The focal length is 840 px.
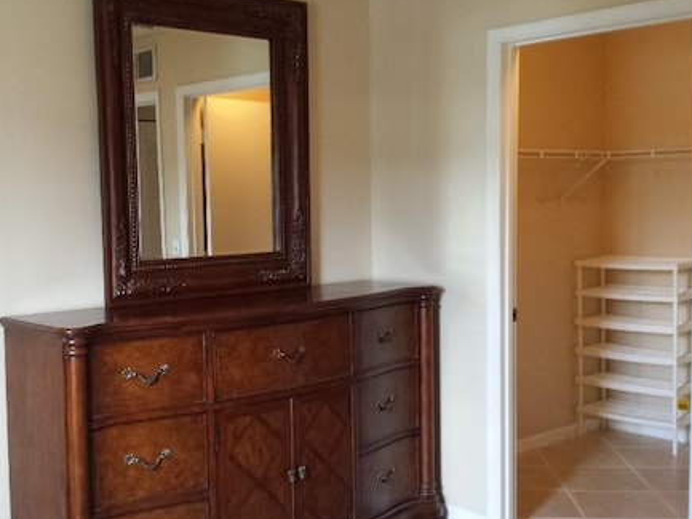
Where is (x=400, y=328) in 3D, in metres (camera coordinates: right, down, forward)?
(0.22, 0.28, 3.45)

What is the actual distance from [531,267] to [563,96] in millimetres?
1005

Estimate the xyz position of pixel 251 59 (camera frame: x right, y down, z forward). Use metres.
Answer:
(-0.38, -0.80, 3.34)

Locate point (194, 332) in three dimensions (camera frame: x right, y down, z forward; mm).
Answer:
(-482, 234, 2638)

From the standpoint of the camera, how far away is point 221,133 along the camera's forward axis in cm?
326

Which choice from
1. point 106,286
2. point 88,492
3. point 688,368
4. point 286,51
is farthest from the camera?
point 688,368

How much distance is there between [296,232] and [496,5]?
1.21 metres

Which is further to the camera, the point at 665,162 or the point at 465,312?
the point at 665,162

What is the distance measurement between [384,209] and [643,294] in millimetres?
1839

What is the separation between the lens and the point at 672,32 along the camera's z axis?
16.2 feet

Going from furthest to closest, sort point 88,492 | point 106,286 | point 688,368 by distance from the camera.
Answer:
point 688,368 → point 106,286 → point 88,492

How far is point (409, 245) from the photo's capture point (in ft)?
12.4

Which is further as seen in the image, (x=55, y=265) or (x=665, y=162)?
(x=665, y=162)

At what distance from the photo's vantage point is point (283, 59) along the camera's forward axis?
3.43 m

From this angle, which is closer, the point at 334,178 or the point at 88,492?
the point at 88,492

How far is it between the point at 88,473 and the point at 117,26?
1.49 metres

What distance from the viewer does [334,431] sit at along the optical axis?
3.14 meters

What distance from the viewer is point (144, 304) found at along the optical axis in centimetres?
294

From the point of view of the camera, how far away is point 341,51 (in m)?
3.72

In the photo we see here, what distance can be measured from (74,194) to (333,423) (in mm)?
1256

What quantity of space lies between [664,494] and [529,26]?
7.53 ft

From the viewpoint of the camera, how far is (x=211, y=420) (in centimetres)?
270

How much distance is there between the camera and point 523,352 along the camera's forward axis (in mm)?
4788
